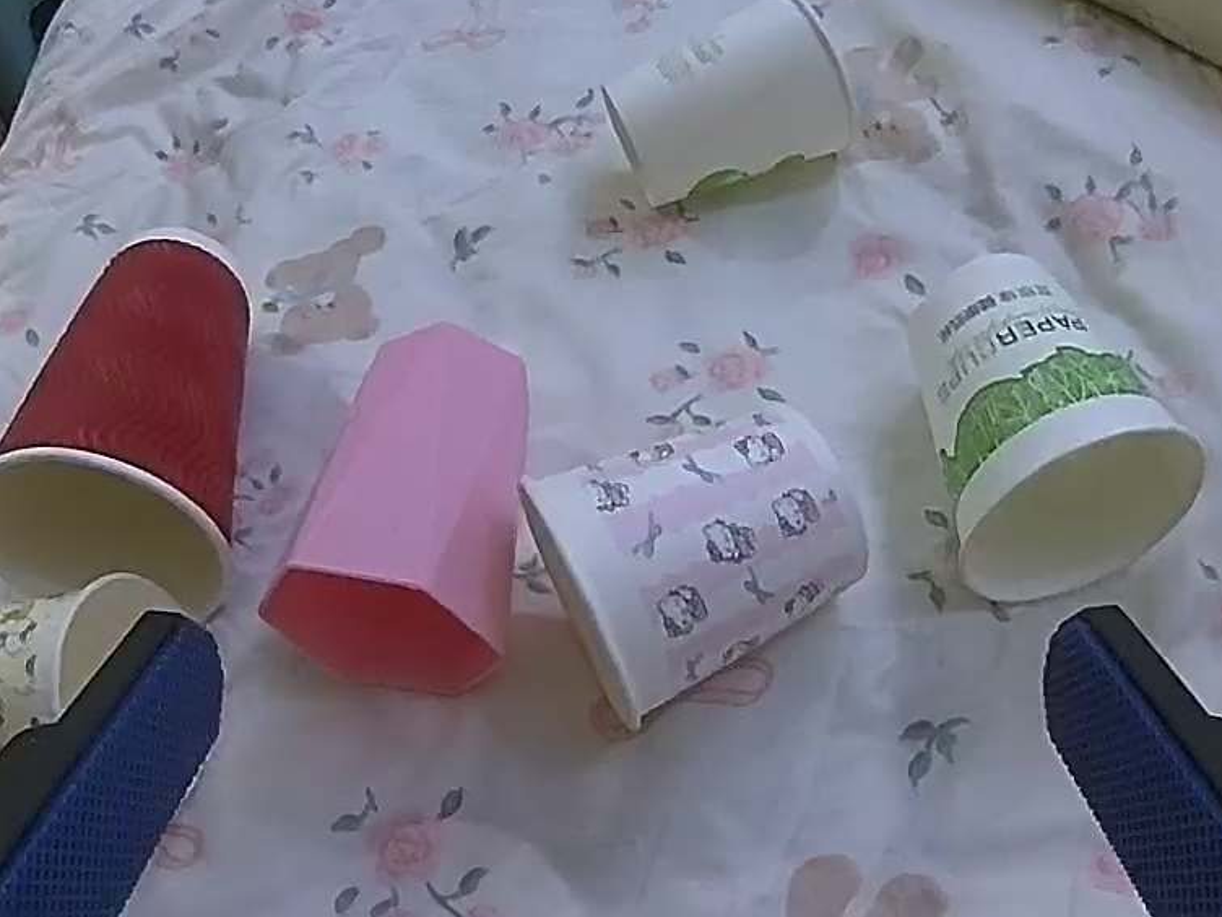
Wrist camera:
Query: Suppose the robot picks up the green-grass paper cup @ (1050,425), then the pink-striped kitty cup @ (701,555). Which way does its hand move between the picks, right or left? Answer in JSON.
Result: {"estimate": "left"}
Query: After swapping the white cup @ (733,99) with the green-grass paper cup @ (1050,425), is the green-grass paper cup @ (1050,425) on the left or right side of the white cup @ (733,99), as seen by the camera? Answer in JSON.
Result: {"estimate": "left"}
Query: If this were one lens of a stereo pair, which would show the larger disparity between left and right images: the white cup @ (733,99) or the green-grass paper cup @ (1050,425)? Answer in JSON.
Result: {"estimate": "the green-grass paper cup"}
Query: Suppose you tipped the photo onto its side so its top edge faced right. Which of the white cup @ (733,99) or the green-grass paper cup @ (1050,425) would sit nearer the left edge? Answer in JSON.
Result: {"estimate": "the green-grass paper cup"}
